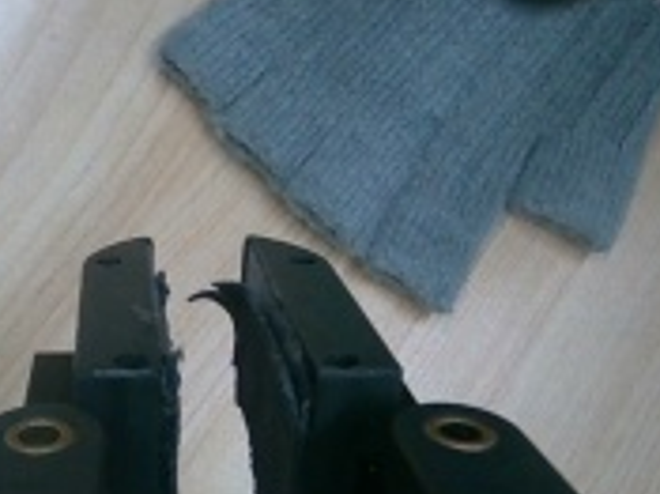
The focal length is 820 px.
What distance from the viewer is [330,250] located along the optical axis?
20.2 cm

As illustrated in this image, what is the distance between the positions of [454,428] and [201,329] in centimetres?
11.1

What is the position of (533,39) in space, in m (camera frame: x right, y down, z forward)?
(0.050, -0.053, 0.235)

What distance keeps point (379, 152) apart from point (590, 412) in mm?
80

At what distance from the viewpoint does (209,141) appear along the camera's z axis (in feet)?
0.651

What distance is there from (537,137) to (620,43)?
0.040 metres

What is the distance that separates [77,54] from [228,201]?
51 mm

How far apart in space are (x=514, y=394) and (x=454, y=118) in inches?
2.72

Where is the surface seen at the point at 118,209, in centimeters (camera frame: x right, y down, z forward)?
(-4.9, -0.9, 18.6)

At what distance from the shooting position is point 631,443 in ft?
0.699

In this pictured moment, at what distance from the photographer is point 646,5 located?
251 mm

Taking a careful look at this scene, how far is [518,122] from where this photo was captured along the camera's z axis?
0.742 ft

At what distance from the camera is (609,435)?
21.2cm

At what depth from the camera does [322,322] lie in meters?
0.093

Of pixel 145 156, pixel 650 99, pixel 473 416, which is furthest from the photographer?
pixel 650 99

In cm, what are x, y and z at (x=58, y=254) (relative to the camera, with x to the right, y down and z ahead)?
(-6.1, 0.1, 17.8)

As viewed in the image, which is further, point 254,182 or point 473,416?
point 254,182

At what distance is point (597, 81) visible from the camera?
0.239m

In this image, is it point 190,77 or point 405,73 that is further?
point 405,73

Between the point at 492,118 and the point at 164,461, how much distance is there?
160 mm

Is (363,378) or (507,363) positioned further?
(507,363)

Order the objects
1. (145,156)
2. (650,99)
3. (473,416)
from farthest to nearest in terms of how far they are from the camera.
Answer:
(650,99) > (145,156) > (473,416)

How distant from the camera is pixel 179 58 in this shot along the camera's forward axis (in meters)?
0.197
